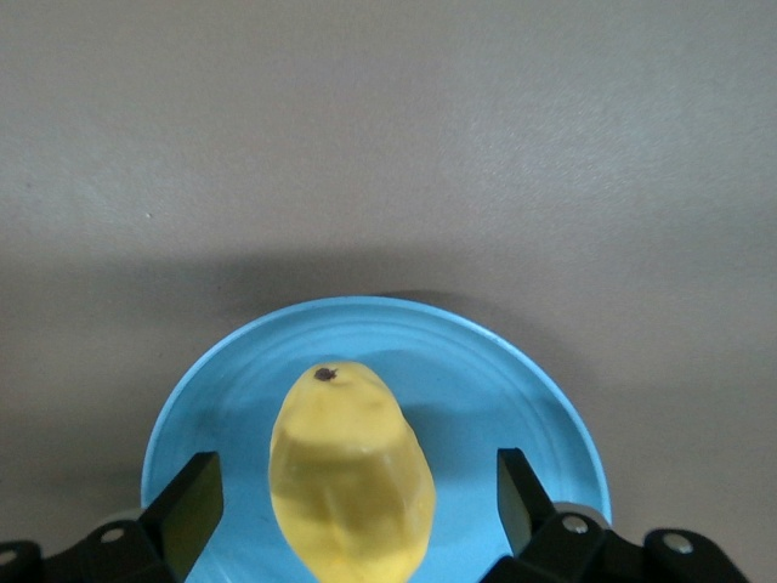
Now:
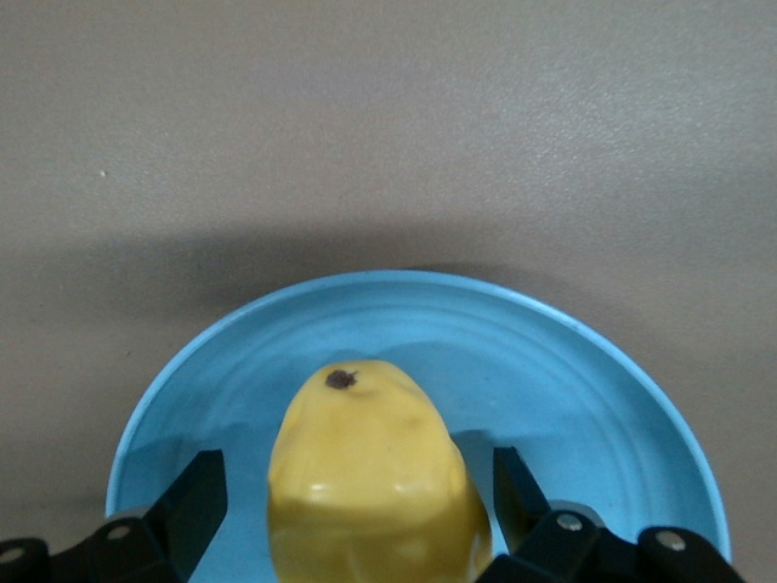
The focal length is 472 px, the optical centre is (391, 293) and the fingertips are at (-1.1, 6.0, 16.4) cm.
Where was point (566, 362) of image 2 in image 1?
[496, 366]
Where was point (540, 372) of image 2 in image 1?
[477, 373]
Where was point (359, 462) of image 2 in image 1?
[338, 433]
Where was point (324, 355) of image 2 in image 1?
[315, 358]
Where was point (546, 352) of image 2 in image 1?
[482, 359]
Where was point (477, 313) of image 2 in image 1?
[431, 329]
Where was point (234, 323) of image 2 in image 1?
[245, 334]
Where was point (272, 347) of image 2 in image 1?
[275, 352]
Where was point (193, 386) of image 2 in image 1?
[213, 381]
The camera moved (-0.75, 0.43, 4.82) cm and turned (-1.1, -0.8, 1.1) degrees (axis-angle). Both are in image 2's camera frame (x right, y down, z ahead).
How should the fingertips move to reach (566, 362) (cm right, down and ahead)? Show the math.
Match in image 1: (496, 366)
Lens distortion: small
With the camera's turn undone = (496, 366) rotated by (1.1, 0.8, -1.1) degrees = (504, 355)
Disparity in x = 504 − 566 = -62 px
Pixels from centre = 504 − 391 = 113 px
Depth = (focal length × move right − pixels from centre × move ahead) / disparity = (472 × (-0.75) − 113 × 4.82) / (-62) = (-354 − 544.66) / (-62) = -898.66 / (-62) = 14.5 cm
Right of the camera = (x − centre x) × depth / focal length = (566 − 391) × 14.5 / 472 = 5.4 cm
Down from the camera = (y − centre y) × depth / focal length = (362 − 293) × 14.5 / 472 = 2.1 cm
Offset = (right, down, depth) − fingertips = (5.4, 2.1, 14.5) − (-1.1, 6.0, 16.4) = (6.5, -3.9, -1.9) cm
If I closed now, would that point be between the fingertips? no
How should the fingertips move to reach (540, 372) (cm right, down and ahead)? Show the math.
Match in image 1: (477, 373)
Lens distortion: small
With the camera's turn undone = (477, 373) rotated by (1.1, 0.8, -1.1) degrees = (485, 362)
Disparity in x = 485 − 540 = -55 px
Pixels from centre = 485 − 391 = 94 px
Depth = (focal length × move right − pixels from centre × move ahead) / disparity = (472 × (-0.75) − 94 × 4.82) / (-55) = (-354 − 453.08) / (-55) = -807.08 / (-55) = 14.7 cm
Right of the camera = (x − centre x) × depth / focal length = (540 − 391) × 14.7 / 472 = 4.6 cm
Down from the camera = (y − centre y) × depth / focal length = (372 − 293) × 14.7 / 472 = 2.5 cm
Offset = (right, down, depth) − fingertips = (4.6, 2.5, 14.7) − (-1.1, 6.0, 16.4) = (5.7, -3.5, -1.7) cm
If I closed now, would that point be between the fingertips? no
